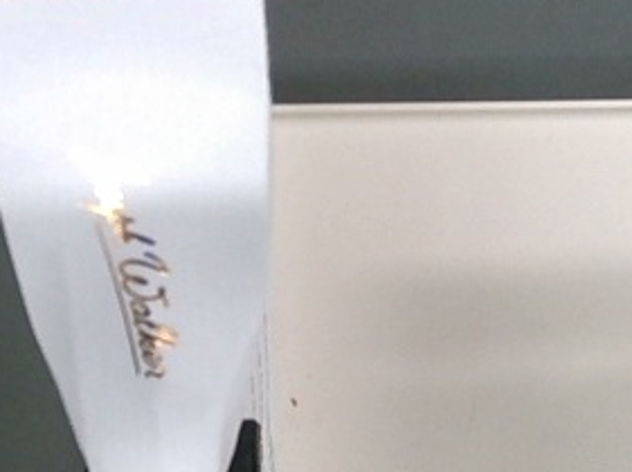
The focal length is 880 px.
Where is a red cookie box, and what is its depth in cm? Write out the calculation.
Location: (118, 187)
Edge pixels: (2, 228), (267, 194)
Size in pixels = √((267 − 2)² + (228 − 194)²) = 267 px
Physical size ≈ 3.8 cm
Distance from the camera = focal length × physical size ÷ size in pixels = 880 × 3.8 ÷ 267 = 12.5 cm
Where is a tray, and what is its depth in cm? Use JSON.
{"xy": [592, 367], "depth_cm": 40.9}
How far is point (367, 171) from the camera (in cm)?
39.1
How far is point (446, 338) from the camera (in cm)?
40.1
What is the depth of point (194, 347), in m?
0.125
